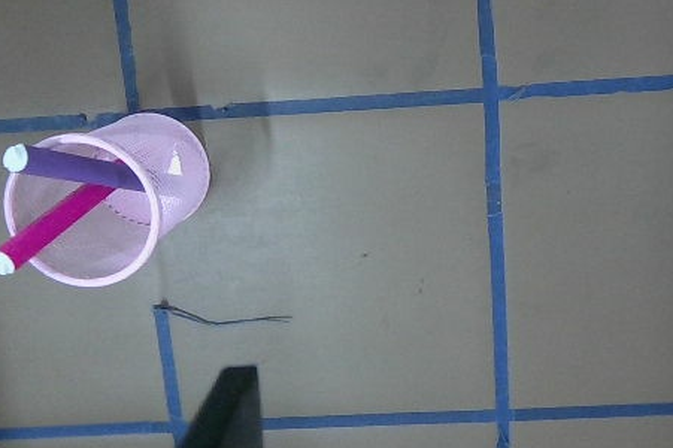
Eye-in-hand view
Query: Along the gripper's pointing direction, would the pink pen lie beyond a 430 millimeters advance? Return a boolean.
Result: False
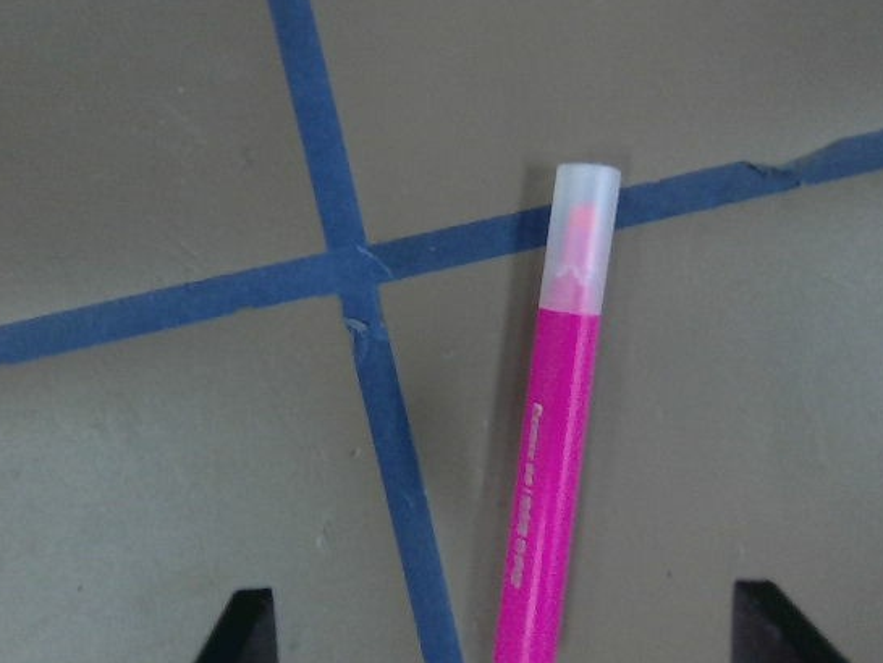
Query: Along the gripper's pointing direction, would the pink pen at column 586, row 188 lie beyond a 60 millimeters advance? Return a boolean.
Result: False
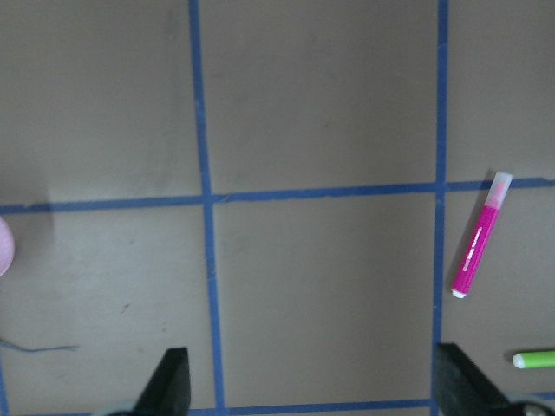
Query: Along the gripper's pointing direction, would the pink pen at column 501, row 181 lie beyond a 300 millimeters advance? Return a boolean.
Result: False
